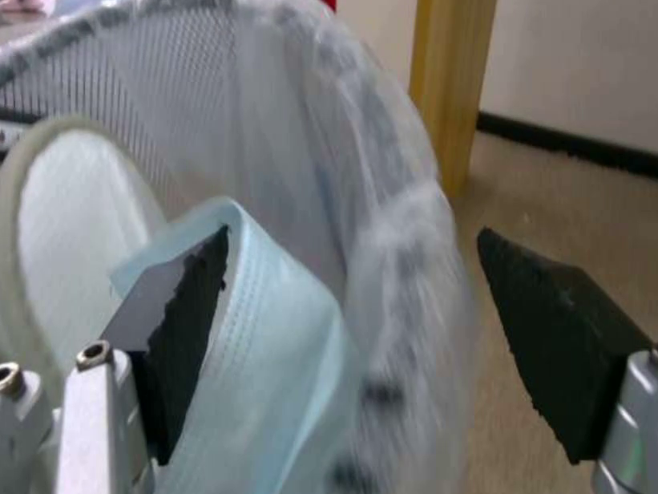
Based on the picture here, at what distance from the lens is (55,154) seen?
15.1 centimetres

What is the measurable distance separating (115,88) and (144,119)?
1.6 cm

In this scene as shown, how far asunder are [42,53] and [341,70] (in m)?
0.12

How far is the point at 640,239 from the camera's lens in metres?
0.80

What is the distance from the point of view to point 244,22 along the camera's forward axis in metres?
0.17

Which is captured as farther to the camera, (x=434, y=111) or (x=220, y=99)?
(x=434, y=111)

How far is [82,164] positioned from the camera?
0.511 feet

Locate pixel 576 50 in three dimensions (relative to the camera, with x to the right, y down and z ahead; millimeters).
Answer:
(644, -383, 1024)

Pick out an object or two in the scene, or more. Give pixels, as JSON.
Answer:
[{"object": "blue face mask", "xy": [273, 352]}]

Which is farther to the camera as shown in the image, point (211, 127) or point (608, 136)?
point (608, 136)

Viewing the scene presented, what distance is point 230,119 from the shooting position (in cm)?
20.3

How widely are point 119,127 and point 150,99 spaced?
1.8 centimetres

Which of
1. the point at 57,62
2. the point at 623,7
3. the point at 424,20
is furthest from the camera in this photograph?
the point at 623,7

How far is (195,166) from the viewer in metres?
0.21

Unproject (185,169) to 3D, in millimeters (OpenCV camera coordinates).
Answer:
(-79, -32, 213)

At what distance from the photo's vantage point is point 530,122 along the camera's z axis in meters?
1.13

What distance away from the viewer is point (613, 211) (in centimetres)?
87.9
